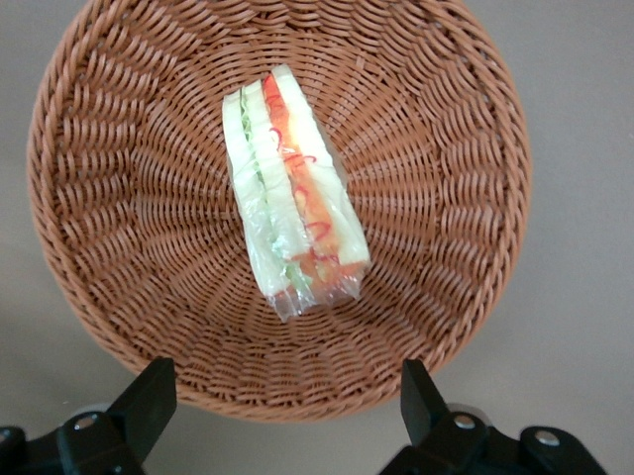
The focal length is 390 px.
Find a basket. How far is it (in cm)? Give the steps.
Pixel: (406, 81)
Edges: (33, 210), (527, 210)
Apparent span = 527 − 33 = 494 px
Real span ≈ 29.1 cm
Distance from the camera = focal length × real span ÷ apparent span = 390 × 29.1 ÷ 494 = 23.0 cm
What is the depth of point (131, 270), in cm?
26.8
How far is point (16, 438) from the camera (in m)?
0.105
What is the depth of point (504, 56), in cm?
25.0
